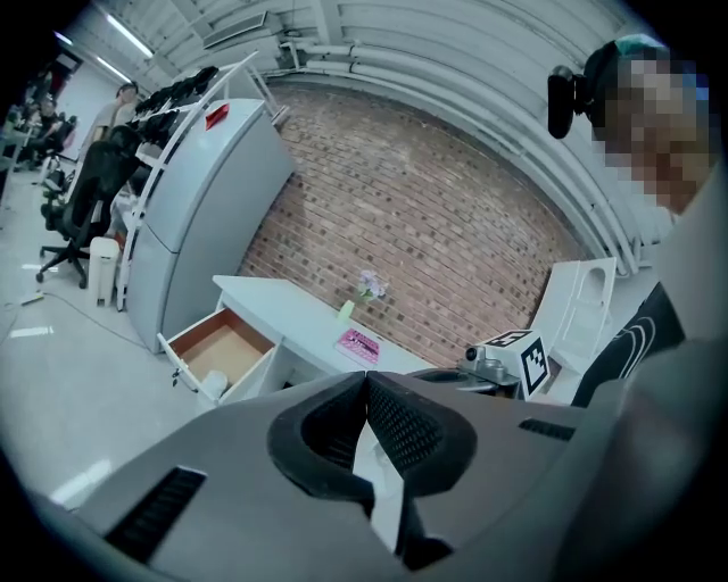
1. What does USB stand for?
Universal Serial Bus
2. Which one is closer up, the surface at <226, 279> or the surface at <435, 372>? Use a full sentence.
Of the surface at <435, 372> and the surface at <226, 279>, the one nearer the lens is the surface at <435, 372>.
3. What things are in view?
A fridge, an open drawer, a white desk, a pink keyboard-like item, a flower, an office chair, a brick wall and some people.
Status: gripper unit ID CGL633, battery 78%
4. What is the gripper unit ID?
CGL633
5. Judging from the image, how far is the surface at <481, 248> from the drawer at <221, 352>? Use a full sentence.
The distance of the surface at <481, 248> from the drawer at <221, 352> is about 1651mm.
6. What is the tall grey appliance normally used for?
It is a fridge, used for keeping food and drinks cold.
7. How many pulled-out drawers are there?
One
